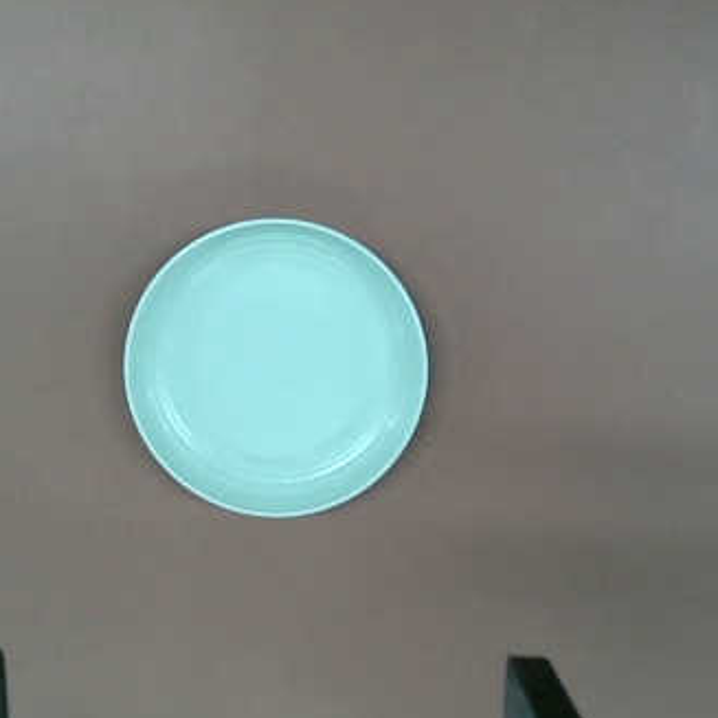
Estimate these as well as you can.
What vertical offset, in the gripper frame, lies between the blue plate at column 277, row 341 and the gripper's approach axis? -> Up 1.1 inches.
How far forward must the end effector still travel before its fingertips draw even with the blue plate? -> Around 16.5 inches.
